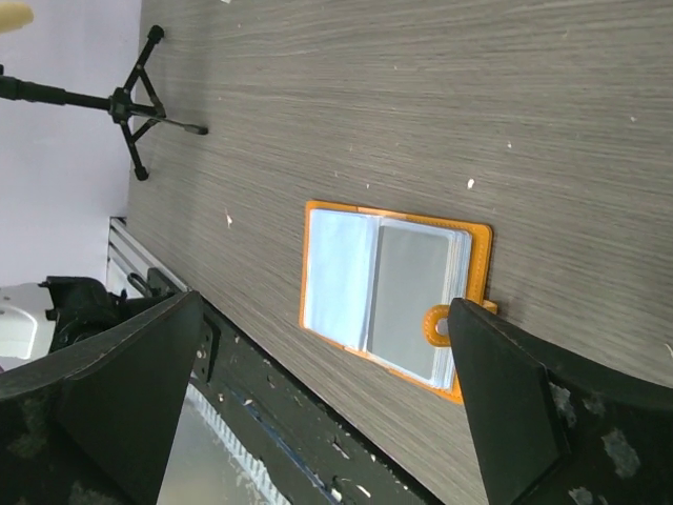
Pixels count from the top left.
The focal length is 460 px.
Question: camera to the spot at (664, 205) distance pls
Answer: roughly 19.0 cm

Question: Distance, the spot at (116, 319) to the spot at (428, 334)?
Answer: roughly 37.3 cm

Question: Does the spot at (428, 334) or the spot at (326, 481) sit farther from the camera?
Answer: the spot at (326, 481)

